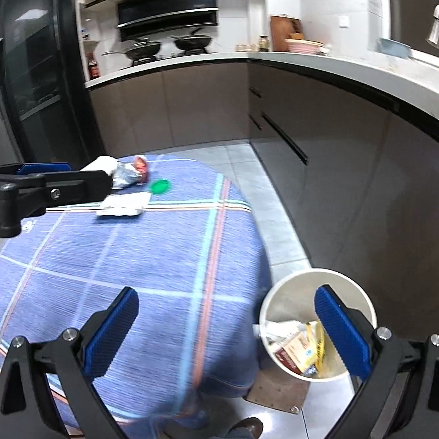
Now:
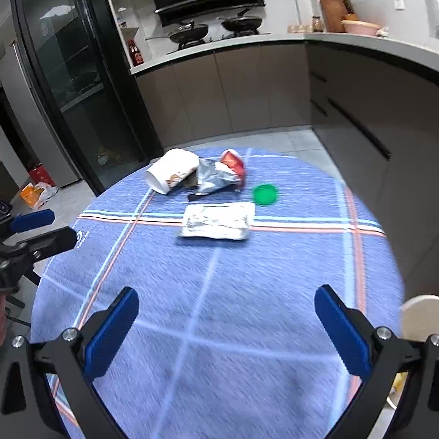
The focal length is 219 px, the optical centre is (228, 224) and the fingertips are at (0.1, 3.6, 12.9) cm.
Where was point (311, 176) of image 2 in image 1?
[199, 172]
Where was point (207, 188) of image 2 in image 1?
[120, 184]
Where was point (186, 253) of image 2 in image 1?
[98, 228]
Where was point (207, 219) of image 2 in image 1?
[115, 204]
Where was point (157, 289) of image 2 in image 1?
[75, 252]
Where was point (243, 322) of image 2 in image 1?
[126, 270]
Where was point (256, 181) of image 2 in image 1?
[157, 178]
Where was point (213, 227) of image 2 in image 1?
[117, 209]
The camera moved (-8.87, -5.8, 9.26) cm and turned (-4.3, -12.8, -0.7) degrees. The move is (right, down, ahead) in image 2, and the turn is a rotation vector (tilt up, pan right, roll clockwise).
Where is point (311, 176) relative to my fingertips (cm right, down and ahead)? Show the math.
Match in image 1: (199, 172)
Lens distortion: too large to triangulate
Estimated depth ≈ 32.0 cm
Right of the camera ≈ 13.0 cm
Down from the camera ≈ -7.6 cm
From the fingertips = (right, down, depth) - fingertips = (13.0, -7.6, 32.0) - (0.1, 3.6, 12.9) = (12.9, -11.2, 19.1) cm
Between the fingers? no
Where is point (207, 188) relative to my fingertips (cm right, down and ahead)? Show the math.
Match in image 1: (120, 184)
Lens distortion: too large to triangulate
Estimated depth ≈ 31.8 cm
Right of the camera = (x - centre x) · depth / focal length = (207 - 228) · 31.8 / 219 = -3.0 cm
Down from the camera = (y - centre y) · depth / focal length = (188 - 224) · 31.8 / 219 = -5.2 cm
From the fingertips = (right, down, depth) - fingertips = (-3.0, -5.2, 31.8) - (0.1, 3.6, 12.9) = (-3.1, -8.8, 18.9) cm
Between the fingers? no
